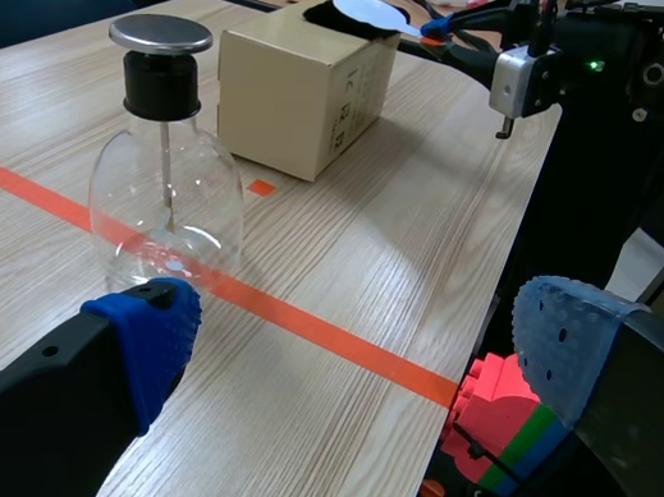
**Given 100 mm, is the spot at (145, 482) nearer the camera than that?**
no

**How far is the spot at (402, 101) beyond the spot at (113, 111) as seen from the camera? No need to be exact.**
107 mm, approximately.

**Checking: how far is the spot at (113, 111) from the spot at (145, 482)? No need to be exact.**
Around 389 mm.

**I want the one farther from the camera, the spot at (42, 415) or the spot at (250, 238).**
The more distant is the spot at (250, 238).

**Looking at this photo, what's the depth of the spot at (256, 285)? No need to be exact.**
Somewhere near 341 mm.

